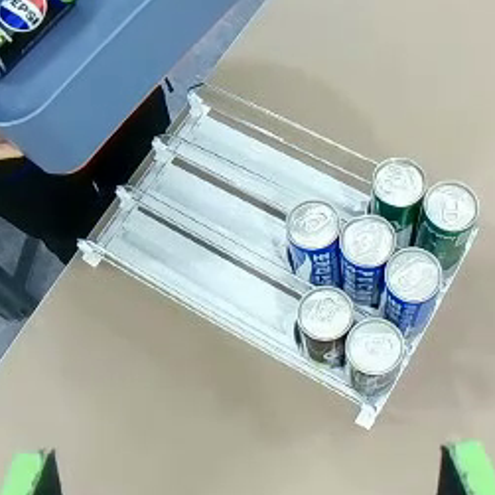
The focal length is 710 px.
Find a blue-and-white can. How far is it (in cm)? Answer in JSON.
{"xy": [413, 273], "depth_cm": 61.7}
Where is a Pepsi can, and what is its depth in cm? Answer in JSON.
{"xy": [369, 237], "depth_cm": 63.4}
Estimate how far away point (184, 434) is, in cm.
72.5
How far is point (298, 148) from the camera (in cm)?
83.8
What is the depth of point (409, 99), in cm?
84.9
